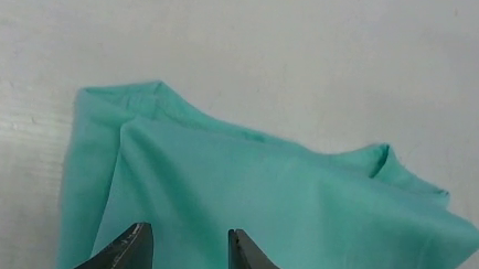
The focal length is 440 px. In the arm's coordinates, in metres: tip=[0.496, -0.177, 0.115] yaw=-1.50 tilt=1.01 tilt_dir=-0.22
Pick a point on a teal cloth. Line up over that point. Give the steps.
Teal cloth: at (358, 228)
Where the gripper would land: (123, 227)
Gap right in the image ≈ 0.141 m
Gap up in the image ≈ -0.001 m
Image right, in the arm's axes = (cos(yaw), sin(yaw)) = (cos(-1.50), sin(-1.50)) = (0.071, -0.997)
Image up, in the arm's axes = (-sin(yaw), cos(yaw)) = (0.997, 0.071)
Move = gap right × image right + gap up × image up = 0.141 × (0.071, -0.997) + (-0.001) × (0.997, 0.071) = (0.009, -0.141) m
Target = tip + move = (0.496, -0.177) + (0.009, -0.141) = (0.505, -0.318) m
Distance to move = √(0.009² + (-0.141)²) = 0.141 m
Lined up already (within 0.02 m)? 0.141 ≥ 0.02, so no
